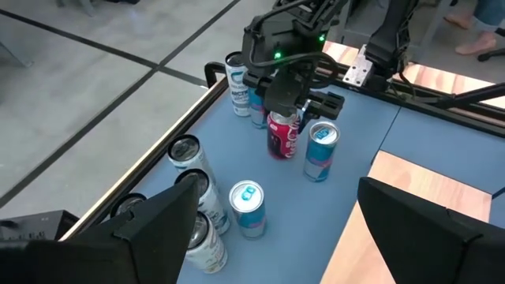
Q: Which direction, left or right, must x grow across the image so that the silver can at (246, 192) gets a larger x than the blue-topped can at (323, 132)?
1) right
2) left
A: 2) left
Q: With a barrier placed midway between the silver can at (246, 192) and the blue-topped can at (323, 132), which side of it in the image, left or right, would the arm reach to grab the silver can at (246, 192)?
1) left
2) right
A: 1) left
